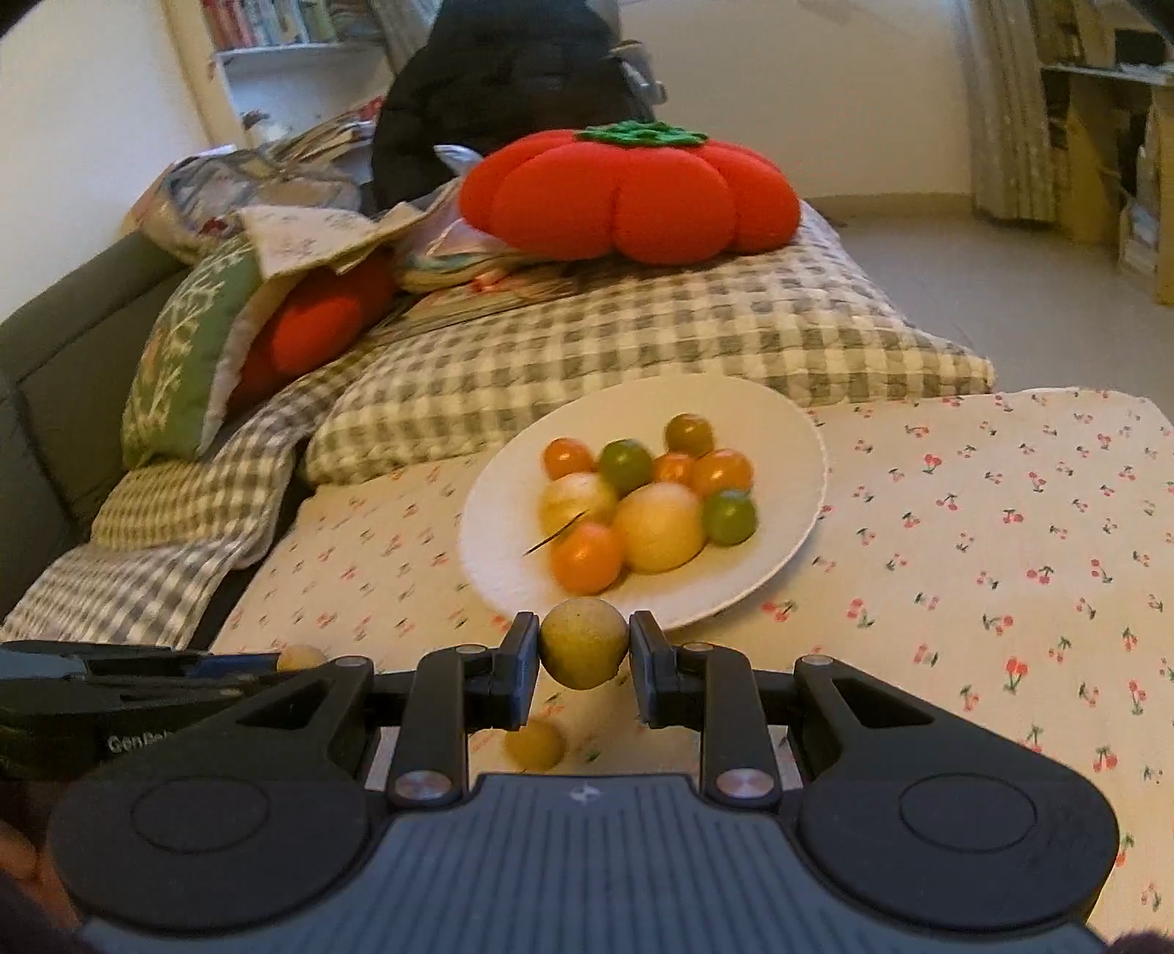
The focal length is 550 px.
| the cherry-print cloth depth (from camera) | 23.6 centimetres |
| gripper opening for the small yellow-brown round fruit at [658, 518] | 4.2 centimetres |
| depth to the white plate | 32.0 centimetres |
